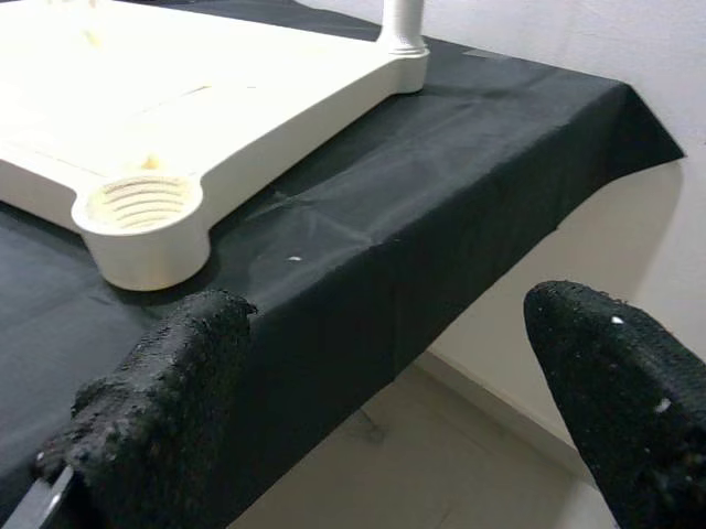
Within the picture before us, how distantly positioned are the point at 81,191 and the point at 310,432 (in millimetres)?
194

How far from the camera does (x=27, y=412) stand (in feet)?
0.571

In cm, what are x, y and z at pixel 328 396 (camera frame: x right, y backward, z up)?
(-1.9, -27.7, -8.1)

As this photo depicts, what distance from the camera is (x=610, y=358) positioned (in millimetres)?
73

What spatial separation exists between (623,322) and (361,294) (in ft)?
0.654

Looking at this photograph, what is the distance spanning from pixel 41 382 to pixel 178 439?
159mm

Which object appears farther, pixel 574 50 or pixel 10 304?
pixel 574 50

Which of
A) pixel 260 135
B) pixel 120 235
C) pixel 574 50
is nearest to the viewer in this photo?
pixel 120 235

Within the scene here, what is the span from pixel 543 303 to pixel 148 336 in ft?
0.252

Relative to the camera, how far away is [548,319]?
93 millimetres

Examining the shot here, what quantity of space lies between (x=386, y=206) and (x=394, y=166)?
0.061m

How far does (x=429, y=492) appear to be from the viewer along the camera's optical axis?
84.2 centimetres

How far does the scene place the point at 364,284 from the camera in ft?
0.880

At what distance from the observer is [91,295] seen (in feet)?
0.746

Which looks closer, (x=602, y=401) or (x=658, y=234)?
(x=602, y=401)

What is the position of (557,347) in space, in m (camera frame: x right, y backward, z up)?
(0.039, -0.089, -0.017)

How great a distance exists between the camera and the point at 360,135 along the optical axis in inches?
15.66

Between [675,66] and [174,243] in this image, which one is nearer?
[174,243]

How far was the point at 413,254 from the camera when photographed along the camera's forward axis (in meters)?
0.295

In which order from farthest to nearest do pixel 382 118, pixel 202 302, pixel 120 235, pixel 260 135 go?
pixel 382 118, pixel 260 135, pixel 120 235, pixel 202 302

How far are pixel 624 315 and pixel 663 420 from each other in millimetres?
19

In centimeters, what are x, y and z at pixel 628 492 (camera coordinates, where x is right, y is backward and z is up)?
(4.2, -7.0, -3.5)

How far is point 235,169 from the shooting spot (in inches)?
11.18
